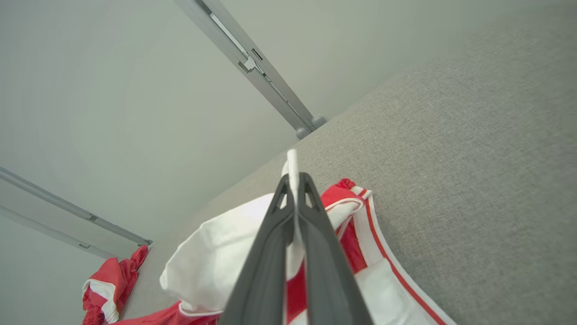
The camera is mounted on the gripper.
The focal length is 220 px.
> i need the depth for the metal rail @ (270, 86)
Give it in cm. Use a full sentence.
The range from the camera to the metal rail @ (270, 86) is 61.6 cm.
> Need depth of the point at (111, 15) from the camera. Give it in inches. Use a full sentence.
From the viewpoint of this photo, the point at (111, 15) is 19.7 in away.
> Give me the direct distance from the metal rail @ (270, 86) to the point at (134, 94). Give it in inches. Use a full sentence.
The segment joining the metal rail @ (270, 86) and the point at (134, 94) has a length of 15.3 in.
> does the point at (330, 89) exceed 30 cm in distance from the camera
Yes.
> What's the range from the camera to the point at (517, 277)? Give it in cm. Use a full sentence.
Looking through the camera, the point at (517, 277) is about 11.8 cm away.
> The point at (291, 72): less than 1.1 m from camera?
Yes.
